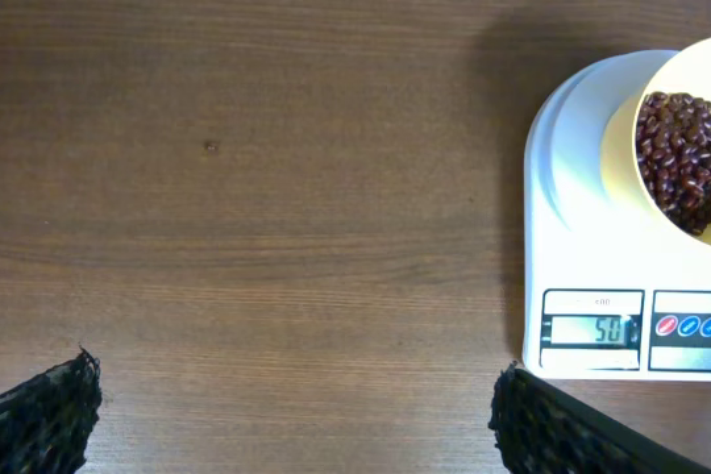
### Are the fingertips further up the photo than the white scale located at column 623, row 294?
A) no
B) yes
A) no

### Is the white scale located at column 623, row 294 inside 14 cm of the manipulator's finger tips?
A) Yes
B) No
B) No

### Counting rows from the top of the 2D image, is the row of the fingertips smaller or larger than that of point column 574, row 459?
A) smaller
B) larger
A) smaller

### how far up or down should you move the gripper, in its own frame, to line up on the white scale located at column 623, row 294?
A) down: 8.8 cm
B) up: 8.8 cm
A) down: 8.8 cm

